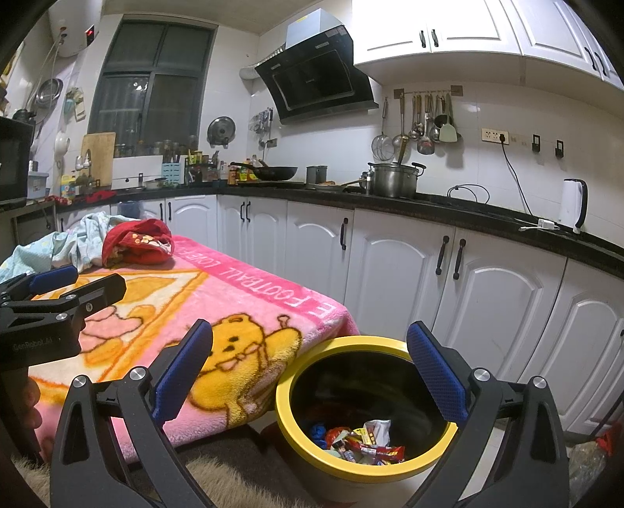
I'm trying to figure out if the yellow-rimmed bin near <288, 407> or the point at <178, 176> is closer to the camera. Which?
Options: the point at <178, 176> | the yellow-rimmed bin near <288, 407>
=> the yellow-rimmed bin near <288, 407>
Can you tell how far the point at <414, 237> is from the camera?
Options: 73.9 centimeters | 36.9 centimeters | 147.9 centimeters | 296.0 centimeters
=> 73.9 centimeters
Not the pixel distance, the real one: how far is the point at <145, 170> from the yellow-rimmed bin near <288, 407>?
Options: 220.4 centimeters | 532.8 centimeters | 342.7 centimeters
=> 220.4 centimeters
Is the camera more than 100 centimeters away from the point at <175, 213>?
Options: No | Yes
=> Yes
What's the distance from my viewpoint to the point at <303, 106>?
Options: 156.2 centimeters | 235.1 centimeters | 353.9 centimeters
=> 156.2 centimeters
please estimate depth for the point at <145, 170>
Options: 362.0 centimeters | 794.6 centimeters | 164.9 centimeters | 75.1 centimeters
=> 164.9 centimeters
